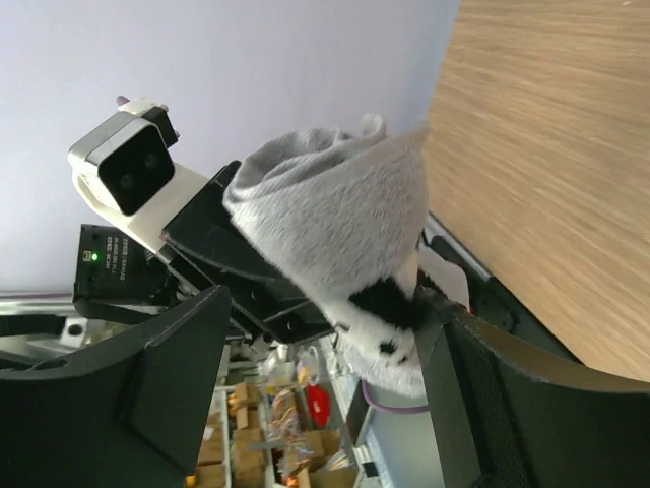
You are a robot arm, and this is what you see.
Of the point at 603,317 and the point at 231,177, the one sitting further away is the point at 603,317.
Taking depth into account, the point at 591,173 and the point at 231,177 are 340mm apart.
Along the camera's viewing axis, the point at 85,52 is 550mm out.
Of the point at 480,379 and the point at 156,40, the one sitting further away is the point at 156,40.
The photo places the point at 591,173 at a depth of 373mm.
Between the point at 603,317 and the point at 156,40, the distance is 644mm.
